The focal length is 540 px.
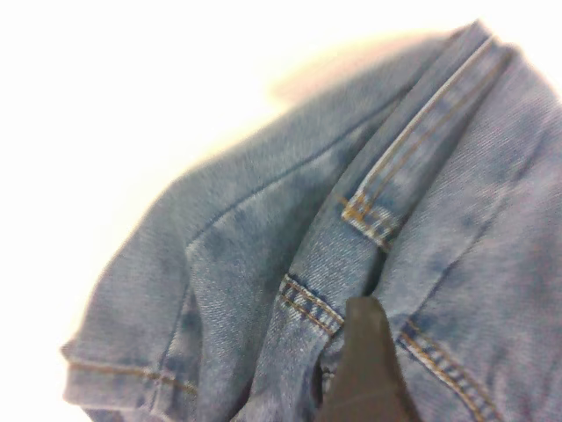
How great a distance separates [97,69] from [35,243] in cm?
8.6

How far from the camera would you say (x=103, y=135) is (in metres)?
0.243

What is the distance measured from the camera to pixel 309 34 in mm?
230

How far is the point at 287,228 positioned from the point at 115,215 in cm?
8.4

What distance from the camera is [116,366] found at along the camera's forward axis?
241 millimetres

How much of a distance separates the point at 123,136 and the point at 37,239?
0.212 feet

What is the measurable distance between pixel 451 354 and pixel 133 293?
5.43 inches

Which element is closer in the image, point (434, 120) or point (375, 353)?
point (375, 353)

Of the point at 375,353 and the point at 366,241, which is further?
the point at 366,241

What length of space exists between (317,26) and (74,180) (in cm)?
12.9

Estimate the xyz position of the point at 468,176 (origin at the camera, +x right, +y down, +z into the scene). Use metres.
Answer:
(0.070, -0.016, 0.209)

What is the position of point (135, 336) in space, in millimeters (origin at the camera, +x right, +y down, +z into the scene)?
(-67, 52, 239)

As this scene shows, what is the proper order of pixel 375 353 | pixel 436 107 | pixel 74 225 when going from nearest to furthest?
pixel 375 353 → pixel 436 107 → pixel 74 225

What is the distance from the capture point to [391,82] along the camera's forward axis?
217 millimetres

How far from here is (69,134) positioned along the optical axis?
0.799ft

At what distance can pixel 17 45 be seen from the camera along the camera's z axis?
23.7 cm

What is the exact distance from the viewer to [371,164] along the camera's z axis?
21.0 cm

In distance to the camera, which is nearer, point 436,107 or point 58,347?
point 436,107

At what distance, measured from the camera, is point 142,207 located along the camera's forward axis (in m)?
0.247

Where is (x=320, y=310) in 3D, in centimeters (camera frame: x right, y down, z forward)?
(1.3, 3.6, 20.8)

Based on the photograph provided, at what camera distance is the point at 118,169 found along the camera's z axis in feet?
0.805

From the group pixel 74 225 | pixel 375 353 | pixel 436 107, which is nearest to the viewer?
pixel 375 353

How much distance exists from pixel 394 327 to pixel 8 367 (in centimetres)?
18.8
